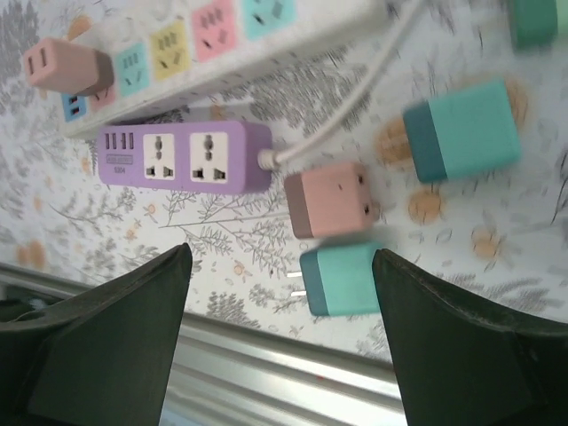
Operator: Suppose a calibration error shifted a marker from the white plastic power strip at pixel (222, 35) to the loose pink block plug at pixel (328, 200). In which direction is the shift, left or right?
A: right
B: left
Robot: A
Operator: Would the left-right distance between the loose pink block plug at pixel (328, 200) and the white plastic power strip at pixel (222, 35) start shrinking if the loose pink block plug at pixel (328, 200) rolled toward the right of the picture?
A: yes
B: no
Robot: B
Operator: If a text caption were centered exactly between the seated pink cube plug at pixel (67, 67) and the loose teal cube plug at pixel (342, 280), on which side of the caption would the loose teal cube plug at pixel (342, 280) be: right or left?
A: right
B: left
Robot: A
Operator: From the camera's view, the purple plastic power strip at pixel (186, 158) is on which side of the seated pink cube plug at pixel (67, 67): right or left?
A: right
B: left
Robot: A
